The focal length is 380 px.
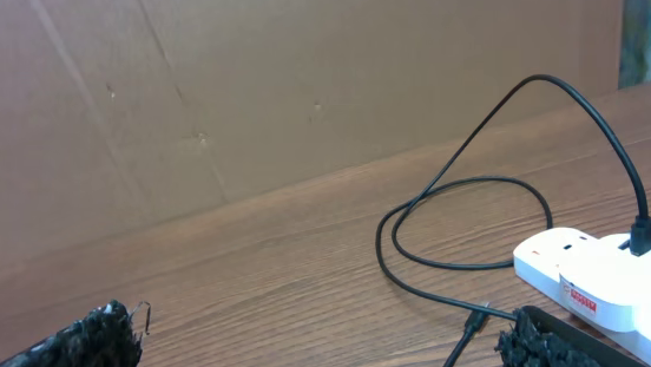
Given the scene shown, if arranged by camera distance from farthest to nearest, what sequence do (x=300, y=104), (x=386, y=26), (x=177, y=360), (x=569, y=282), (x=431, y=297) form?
(x=300, y=104)
(x=386, y=26)
(x=177, y=360)
(x=431, y=297)
(x=569, y=282)

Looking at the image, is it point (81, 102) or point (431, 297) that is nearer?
point (431, 297)

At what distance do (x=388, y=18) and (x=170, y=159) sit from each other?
404 mm

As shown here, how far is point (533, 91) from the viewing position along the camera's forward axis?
60.7 centimetres

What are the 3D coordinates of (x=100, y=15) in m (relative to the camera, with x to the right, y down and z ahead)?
(-0.315, -0.235, 0.536)

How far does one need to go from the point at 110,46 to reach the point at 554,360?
640 mm

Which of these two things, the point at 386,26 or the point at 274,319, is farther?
the point at 386,26

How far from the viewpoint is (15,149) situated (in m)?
0.605

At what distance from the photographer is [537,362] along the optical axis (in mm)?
83

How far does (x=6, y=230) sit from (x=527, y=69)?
0.908m

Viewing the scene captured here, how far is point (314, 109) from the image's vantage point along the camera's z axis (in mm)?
601

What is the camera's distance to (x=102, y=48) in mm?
553

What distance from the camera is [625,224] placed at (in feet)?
1.130

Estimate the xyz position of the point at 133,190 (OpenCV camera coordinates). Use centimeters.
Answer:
(-32.1, 1.2, 64.3)

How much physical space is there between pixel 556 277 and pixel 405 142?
14.73 inches

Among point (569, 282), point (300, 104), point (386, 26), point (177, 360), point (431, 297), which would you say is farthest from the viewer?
point (300, 104)

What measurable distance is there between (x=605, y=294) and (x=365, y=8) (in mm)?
461

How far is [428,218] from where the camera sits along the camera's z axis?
0.446 meters

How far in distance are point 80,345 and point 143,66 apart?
577 millimetres

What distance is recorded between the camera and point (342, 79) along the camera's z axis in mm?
585

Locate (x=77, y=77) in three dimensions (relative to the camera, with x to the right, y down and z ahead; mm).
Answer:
(-368, -157, 567)

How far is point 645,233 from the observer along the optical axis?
224 mm

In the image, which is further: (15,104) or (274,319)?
(15,104)
